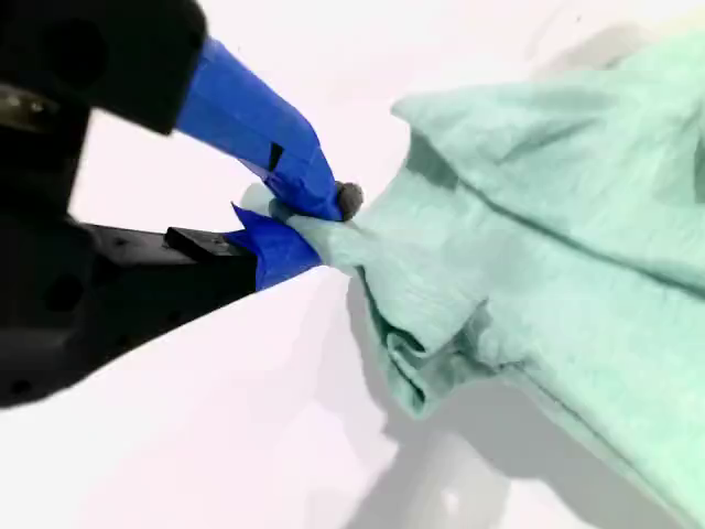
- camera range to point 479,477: 14.5 centimetres
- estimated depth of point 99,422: 26.7 centimetres
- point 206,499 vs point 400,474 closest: point 400,474
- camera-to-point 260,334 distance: 22.7 centimetres
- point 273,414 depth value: 20.2 centimetres
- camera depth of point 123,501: 22.9 centimetres
